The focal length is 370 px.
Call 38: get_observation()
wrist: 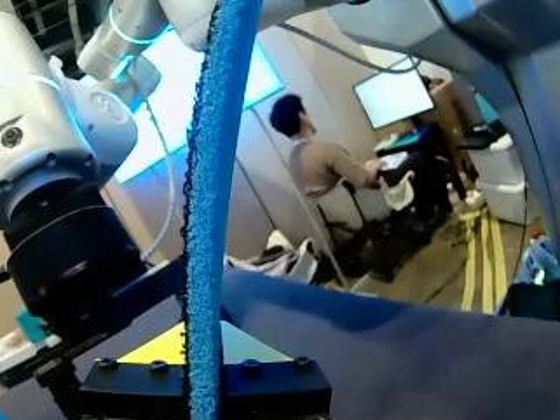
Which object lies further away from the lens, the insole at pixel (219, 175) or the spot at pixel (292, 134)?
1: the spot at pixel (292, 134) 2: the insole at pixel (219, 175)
1
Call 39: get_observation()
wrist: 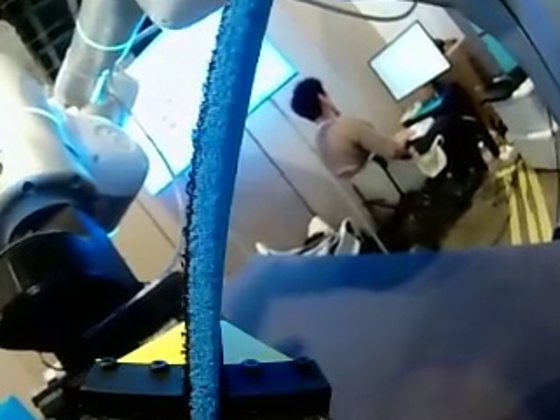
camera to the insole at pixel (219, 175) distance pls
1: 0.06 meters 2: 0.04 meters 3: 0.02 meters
1
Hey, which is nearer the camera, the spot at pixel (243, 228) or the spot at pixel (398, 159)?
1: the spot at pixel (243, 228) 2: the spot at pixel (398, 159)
2
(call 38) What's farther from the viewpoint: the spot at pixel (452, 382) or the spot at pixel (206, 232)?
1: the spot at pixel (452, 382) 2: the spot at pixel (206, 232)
1
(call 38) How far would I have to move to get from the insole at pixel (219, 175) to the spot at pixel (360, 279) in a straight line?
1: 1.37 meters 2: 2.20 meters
2
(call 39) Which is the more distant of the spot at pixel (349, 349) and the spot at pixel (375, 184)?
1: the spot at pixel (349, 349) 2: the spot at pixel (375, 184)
2
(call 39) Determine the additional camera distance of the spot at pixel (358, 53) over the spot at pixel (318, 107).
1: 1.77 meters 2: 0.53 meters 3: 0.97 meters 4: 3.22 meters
2
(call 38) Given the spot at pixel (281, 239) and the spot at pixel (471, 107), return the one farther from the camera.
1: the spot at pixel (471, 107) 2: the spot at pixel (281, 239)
1
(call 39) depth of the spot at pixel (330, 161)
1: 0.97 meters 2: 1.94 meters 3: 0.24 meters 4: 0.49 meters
2
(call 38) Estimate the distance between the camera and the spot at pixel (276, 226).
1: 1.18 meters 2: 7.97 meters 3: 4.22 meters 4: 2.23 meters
4
